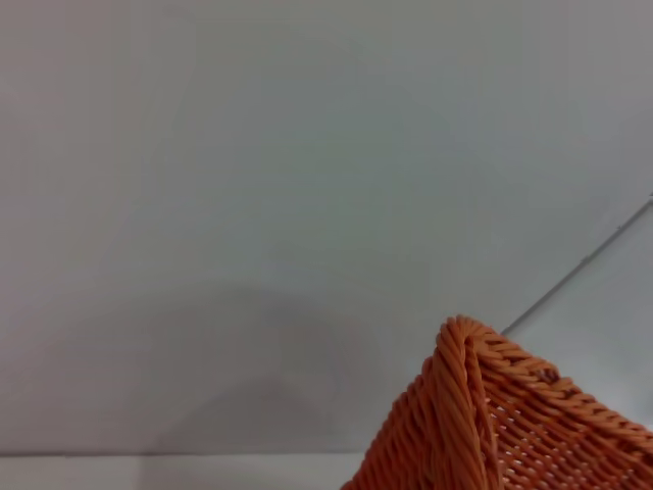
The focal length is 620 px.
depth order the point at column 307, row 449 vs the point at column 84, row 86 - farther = The point at column 307, row 449.
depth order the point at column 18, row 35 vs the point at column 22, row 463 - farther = The point at column 22, row 463.
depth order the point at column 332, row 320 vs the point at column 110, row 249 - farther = The point at column 332, row 320.
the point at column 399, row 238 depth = 10.7 in.
